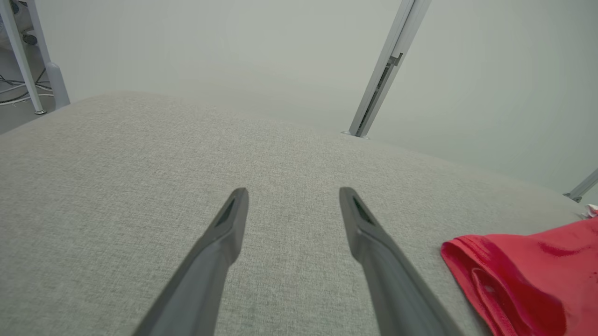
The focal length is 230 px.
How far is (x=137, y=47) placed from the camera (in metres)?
0.67

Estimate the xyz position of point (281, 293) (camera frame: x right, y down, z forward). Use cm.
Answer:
(-1.3, 8.3, 16.3)

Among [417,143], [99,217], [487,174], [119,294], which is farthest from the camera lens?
[417,143]

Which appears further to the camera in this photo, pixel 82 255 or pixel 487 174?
pixel 487 174

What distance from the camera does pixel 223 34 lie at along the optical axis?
645 millimetres

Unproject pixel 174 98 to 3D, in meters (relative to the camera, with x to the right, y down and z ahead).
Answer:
(-0.222, -0.144, 0.403)

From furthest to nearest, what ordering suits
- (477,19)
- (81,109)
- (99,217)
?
1. (477,19)
2. (81,109)
3. (99,217)

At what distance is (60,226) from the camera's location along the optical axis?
0.534 ft

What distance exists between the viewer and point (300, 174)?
279 mm

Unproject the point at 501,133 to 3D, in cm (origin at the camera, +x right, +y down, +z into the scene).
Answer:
(72.1, -16.1, 79.0)

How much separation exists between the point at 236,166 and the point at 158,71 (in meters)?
0.67

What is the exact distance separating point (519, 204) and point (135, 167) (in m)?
0.56

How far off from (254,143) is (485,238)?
0.926ft

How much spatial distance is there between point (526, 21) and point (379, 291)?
928 mm

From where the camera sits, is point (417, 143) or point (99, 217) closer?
point (99, 217)

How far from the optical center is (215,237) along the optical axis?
0.07 meters

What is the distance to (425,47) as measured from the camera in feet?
2.11

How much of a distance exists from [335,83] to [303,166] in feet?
1.71

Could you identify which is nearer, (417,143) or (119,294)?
(119,294)

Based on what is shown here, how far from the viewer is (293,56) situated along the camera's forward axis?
673 millimetres

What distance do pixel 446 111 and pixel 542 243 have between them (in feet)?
2.14

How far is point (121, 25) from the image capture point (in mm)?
639

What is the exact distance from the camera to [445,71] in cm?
68.0
